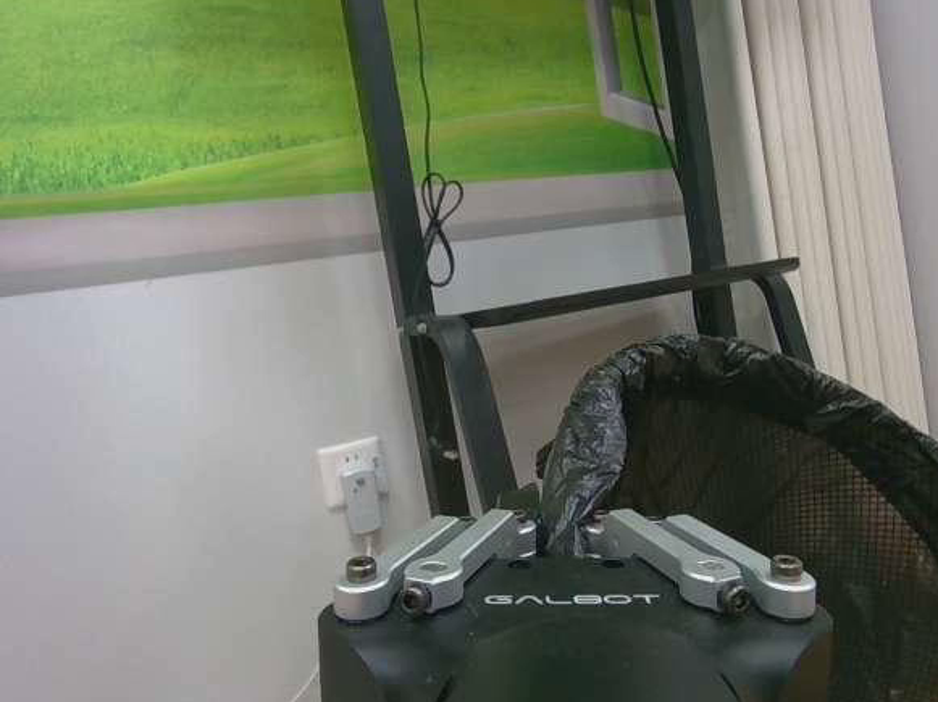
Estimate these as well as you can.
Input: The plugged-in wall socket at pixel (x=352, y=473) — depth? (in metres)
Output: 0.87 metres
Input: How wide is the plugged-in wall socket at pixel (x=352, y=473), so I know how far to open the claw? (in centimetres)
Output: 9 centimetres
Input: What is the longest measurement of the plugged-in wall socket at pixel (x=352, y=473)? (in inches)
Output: 5 inches
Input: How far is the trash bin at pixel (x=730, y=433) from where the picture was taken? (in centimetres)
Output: 29 centimetres
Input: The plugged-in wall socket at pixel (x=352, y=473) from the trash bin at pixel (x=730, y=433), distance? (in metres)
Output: 0.67 metres
